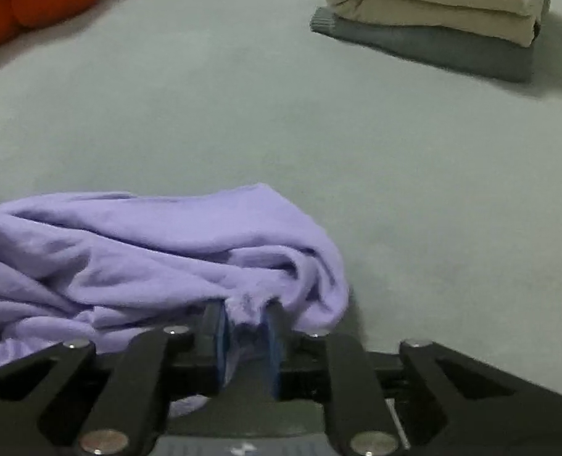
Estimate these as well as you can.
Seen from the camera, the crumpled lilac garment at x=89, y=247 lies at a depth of 16.7 centimetres.
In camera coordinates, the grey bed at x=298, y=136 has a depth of 30.0 centimetres.
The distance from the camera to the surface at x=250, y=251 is 17.9 centimetres.
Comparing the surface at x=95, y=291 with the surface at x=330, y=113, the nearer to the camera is the surface at x=95, y=291.
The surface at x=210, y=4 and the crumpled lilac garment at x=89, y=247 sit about 40.4 centimetres from each other.
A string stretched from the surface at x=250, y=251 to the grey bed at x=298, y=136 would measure 14.2 centimetres.
